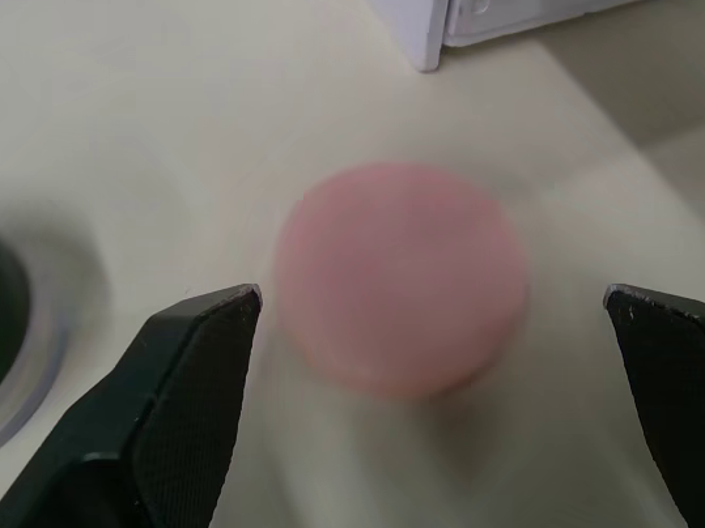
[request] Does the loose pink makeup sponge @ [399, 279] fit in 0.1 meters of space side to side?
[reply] yes
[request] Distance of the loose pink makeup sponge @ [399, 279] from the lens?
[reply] 106 millimeters, roughly.
